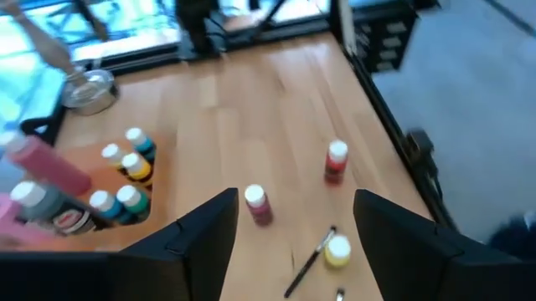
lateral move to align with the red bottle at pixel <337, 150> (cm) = 8.9 to the right
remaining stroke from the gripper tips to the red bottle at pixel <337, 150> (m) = 0.286
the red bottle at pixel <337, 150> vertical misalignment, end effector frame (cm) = 8.0 down
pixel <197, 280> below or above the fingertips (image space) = below
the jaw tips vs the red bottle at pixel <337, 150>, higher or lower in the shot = lower
